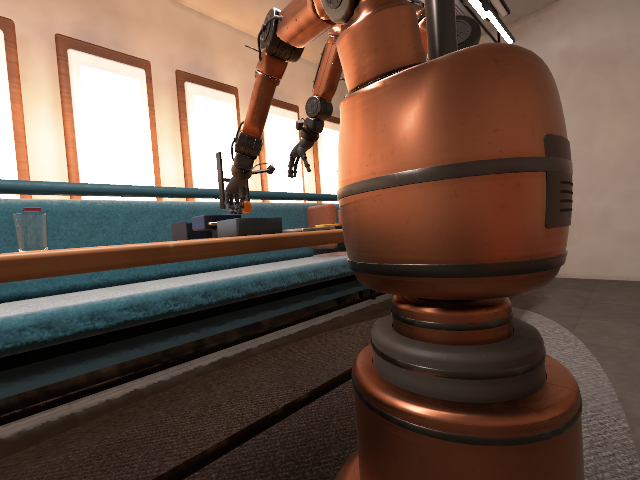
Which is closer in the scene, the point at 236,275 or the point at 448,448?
the point at 448,448

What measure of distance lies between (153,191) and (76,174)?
69.8 cm

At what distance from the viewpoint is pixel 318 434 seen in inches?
46.59

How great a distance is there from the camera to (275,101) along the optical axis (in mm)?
3862

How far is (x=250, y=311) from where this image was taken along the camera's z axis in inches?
88.64

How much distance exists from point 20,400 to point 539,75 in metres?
2.47

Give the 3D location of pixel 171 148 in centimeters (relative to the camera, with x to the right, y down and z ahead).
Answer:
(-147.2, -90.7, 311.0)

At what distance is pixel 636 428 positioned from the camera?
1.10 metres

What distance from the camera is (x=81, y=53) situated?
8.139 ft

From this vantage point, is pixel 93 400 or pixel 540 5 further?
pixel 540 5

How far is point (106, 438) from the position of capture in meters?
1.25

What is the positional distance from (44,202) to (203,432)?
5.521 feet

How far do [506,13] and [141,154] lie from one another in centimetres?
360.0

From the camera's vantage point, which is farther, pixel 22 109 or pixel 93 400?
pixel 22 109

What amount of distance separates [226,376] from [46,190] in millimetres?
1577

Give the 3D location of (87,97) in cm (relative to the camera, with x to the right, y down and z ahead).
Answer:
(-184.6, -113.2, 249.2)

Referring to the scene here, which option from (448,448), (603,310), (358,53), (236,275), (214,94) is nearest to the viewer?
(448,448)

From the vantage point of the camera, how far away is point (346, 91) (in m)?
5.05

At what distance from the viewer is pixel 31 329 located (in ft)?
4.58

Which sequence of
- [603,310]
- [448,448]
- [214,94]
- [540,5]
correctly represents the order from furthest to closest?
[540,5] > [214,94] > [603,310] > [448,448]

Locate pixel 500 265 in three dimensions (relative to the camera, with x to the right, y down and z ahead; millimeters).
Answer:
(245, 35, 427)

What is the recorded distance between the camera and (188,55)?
326.0cm

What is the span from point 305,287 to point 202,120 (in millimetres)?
1962
